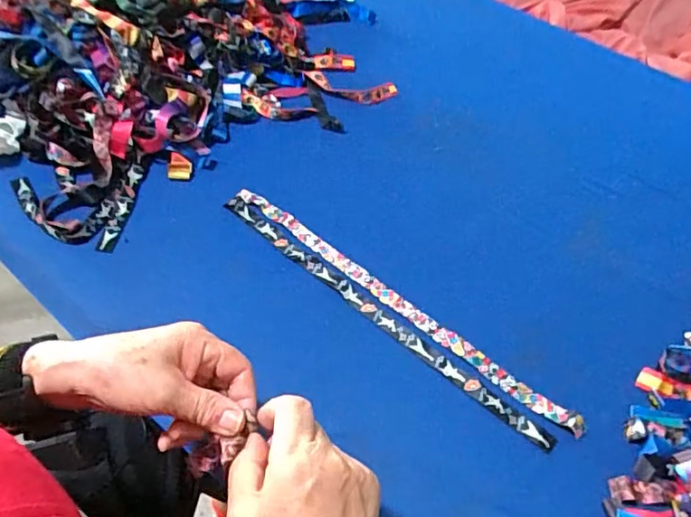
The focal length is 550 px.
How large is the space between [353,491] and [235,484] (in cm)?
7.6

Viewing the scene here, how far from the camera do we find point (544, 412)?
527mm

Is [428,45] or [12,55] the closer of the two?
[12,55]

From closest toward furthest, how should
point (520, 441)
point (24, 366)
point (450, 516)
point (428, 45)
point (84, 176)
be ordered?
point (24, 366)
point (450, 516)
point (520, 441)
point (84, 176)
point (428, 45)

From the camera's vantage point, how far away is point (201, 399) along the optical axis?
389 mm

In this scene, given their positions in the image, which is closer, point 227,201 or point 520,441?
point 520,441

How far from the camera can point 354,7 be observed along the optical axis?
1017mm

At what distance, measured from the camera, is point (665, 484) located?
1.614ft

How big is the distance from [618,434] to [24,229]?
655mm

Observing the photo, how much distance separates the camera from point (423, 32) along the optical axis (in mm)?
1034

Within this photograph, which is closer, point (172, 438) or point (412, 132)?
point (172, 438)

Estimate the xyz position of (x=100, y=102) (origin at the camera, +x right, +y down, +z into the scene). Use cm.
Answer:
(-30.2, -19.2, 68.2)

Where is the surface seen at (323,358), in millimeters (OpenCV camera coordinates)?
(-23, 102, 562)

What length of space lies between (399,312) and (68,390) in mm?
327

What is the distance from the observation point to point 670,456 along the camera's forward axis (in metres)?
0.495

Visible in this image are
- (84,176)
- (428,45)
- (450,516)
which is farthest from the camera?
(428,45)

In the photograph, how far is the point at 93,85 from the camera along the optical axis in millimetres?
686

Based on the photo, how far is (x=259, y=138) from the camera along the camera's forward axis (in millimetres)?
764

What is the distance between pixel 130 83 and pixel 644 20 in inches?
68.24

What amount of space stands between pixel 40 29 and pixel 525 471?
2.463ft

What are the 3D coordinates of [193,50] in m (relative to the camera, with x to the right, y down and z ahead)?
(-0.216, -0.295, 0.785)

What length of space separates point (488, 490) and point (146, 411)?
11.64 inches

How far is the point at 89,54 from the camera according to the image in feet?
2.334
